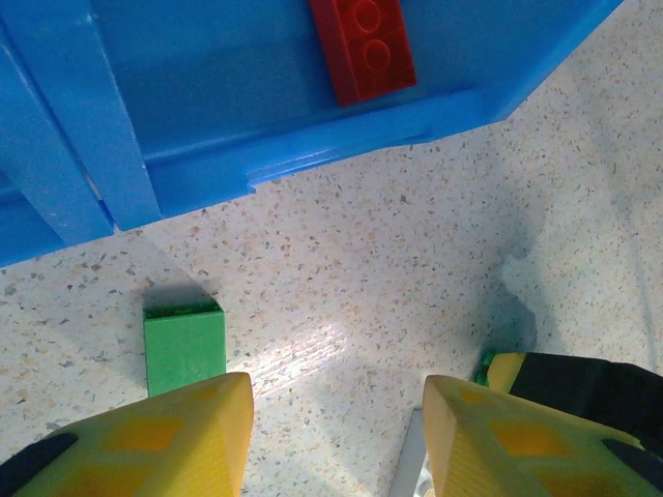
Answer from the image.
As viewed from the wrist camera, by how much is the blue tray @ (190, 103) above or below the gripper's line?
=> Up by 51 mm
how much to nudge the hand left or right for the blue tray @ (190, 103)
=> Left by 60 mm
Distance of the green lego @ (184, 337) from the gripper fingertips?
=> 94 mm
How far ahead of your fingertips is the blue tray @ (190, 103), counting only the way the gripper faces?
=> 102 mm
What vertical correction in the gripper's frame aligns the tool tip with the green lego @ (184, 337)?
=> Down by 34 mm
